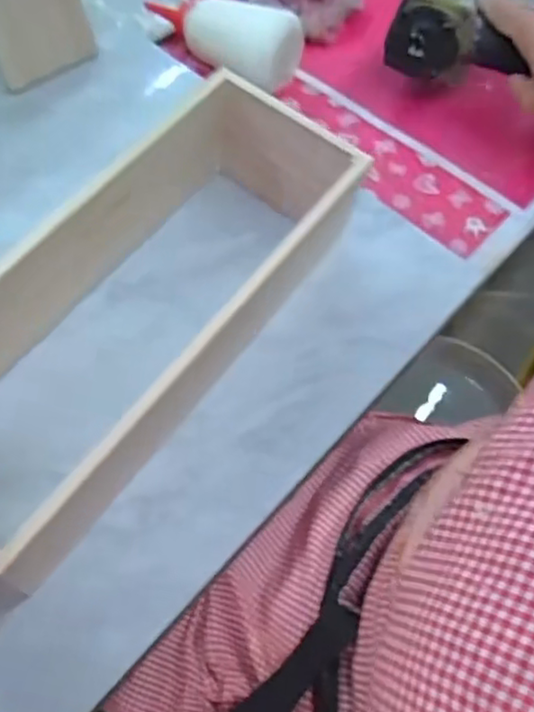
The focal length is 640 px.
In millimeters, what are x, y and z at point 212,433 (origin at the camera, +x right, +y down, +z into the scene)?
(-37, 52, 424)

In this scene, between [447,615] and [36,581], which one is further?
[36,581]

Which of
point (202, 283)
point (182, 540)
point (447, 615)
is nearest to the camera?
point (447, 615)

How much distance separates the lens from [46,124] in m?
0.541

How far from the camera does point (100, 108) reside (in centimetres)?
55.7

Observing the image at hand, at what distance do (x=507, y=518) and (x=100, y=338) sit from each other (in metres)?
0.312

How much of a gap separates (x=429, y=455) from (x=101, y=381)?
224 millimetres

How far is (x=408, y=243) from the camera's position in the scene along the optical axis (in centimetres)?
52.6

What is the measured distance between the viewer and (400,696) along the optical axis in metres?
0.195

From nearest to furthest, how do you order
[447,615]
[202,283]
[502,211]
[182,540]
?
[447,615], [182,540], [202,283], [502,211]

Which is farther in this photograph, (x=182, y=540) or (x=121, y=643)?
(x=182, y=540)

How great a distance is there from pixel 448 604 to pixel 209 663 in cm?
24.4

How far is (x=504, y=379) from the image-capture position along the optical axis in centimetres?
87.1

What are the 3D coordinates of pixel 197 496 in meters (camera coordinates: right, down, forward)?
(-0.045, 0.091, 0.405)

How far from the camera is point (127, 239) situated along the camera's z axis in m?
0.475

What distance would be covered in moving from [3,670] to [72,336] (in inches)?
8.48

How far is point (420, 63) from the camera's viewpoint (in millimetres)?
570

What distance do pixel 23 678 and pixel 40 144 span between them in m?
0.409

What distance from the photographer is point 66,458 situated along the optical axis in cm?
40.5

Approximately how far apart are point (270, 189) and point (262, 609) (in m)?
0.308

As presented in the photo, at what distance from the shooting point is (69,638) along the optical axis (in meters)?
0.351

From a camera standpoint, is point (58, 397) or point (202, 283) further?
point (202, 283)

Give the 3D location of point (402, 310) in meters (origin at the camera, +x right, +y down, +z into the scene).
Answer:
(0.100, -0.033, 0.492)
